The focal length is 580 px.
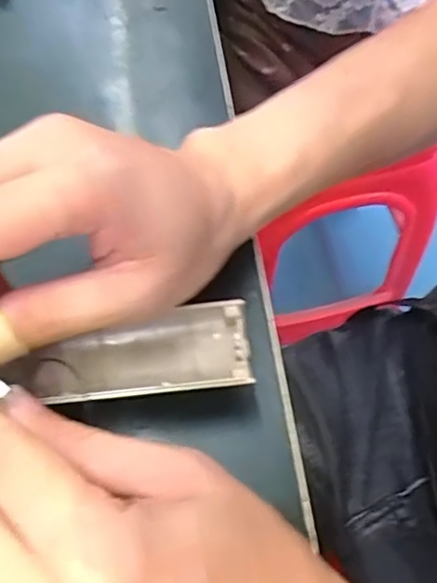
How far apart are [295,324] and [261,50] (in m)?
0.471

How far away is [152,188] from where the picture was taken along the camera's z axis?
7.24 inches

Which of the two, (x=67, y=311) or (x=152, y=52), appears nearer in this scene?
(x=67, y=311)

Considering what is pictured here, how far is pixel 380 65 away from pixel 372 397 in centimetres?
21.6

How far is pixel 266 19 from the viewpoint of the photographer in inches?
22.71

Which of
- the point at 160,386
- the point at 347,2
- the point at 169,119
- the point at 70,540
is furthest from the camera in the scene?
the point at 347,2

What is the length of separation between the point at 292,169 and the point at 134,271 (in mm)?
98

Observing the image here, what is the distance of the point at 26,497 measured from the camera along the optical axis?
138 millimetres

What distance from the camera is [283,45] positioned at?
22.97 inches

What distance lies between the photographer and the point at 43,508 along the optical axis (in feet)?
0.442

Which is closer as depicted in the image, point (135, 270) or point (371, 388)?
point (135, 270)

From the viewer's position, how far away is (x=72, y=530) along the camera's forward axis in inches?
5.09

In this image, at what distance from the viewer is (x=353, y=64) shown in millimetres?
305

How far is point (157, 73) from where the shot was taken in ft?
1.072

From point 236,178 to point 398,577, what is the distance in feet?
0.915

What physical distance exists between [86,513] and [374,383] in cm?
30.8

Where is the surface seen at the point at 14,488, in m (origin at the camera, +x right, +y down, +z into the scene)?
(-0.050, 0.049, 0.140)

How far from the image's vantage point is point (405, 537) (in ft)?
1.193

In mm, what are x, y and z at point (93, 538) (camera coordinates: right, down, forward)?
(-28, 56, 128)

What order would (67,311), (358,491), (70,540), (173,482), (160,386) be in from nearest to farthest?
(70,540) < (173,482) < (67,311) < (160,386) < (358,491)

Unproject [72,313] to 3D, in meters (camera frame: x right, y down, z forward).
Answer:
(-0.046, 0.007, 0.183)

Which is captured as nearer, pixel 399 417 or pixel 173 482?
pixel 173 482

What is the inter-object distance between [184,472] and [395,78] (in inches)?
8.95
